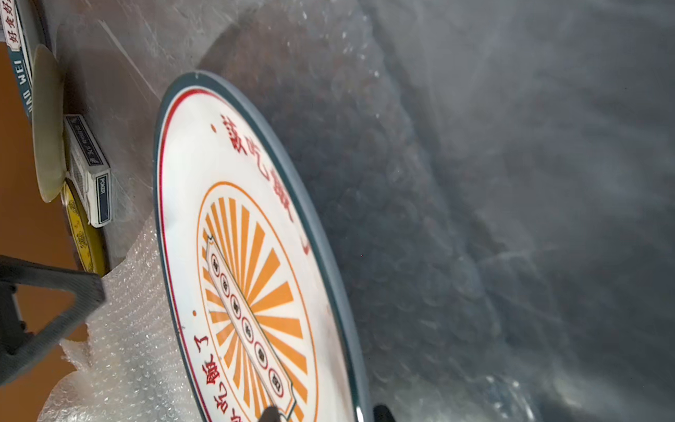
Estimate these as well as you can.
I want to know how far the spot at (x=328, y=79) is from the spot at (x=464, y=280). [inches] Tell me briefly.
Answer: roughly 2.8 inches
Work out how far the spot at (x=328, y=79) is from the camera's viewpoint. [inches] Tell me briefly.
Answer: It's about 4.5 inches away.
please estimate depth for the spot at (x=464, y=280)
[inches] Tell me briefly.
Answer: Roughly 3.7 inches from the viewpoint.
